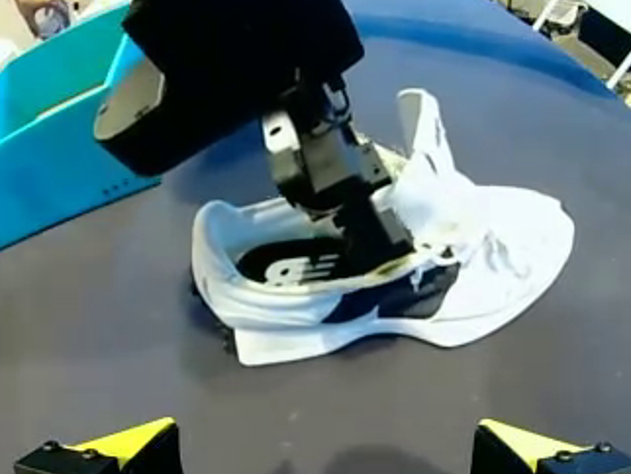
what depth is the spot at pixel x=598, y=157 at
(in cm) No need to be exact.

39

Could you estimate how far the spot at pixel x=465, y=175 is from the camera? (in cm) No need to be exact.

40

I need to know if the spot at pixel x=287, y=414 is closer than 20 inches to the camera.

Yes.

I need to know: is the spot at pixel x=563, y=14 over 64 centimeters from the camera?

Yes.

